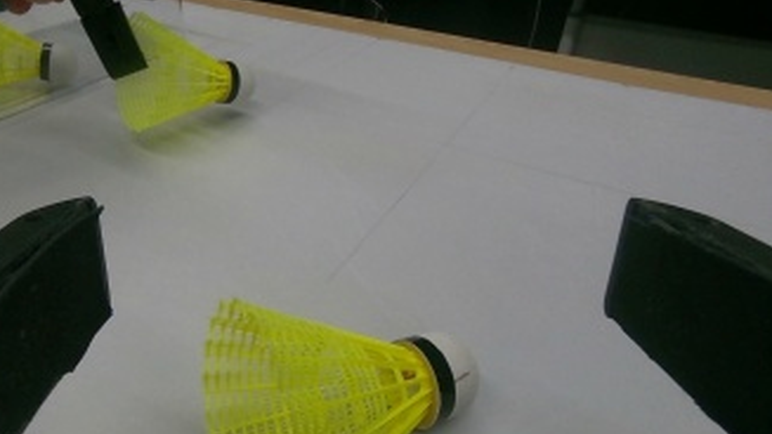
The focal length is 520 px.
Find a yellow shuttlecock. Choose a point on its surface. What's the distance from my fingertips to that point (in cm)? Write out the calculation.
Where the fingertips would meet: at (353, 230), depth ≈ 11.2 cm
Yellow shuttlecock: at (319, 392), depth ≈ 11.7 cm
Ahead = object depth - fingertip depth = 11.7 - 11.2 = 0.5 cm
Right of the fingertips ≈ -0.7 cm
Down from the fingertips ≈ 3.7 cm
Straight-line distance = √(ahead² + right² + down²) = √(0.5² + (-0.7)² + 3.7²) = 3.8 cm
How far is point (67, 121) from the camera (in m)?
0.33
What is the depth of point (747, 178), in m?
0.28
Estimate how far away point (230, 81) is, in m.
0.31
